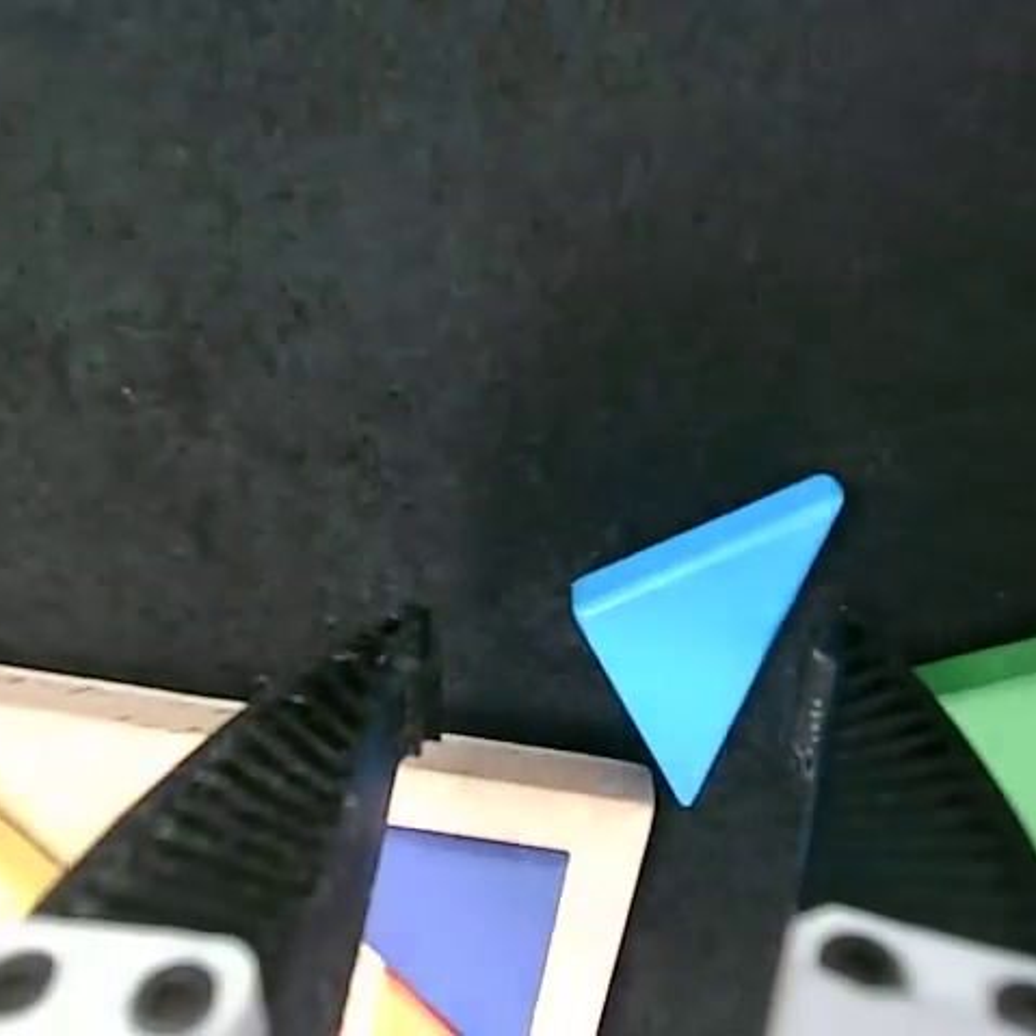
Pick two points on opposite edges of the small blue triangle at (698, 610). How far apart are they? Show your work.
Actual size ≈ 2.3 cm
Edges: (609, 566), (769, 646)
Apparent size = √((769 − 609)² + (646 − 566)²) = 179 px
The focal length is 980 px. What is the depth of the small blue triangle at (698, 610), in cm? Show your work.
Distance = focal length × actual size / apparent size = 980 × 2.3 / 179 = 12.6 cm
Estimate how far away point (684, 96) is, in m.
0.103
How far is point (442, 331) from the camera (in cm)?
11.6
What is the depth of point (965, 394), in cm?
11.4
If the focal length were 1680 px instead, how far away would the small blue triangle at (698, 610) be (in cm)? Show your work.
Distance = focal length × actual size / apparent size = 1680 × 2.3 / 179 = 21.6 cm
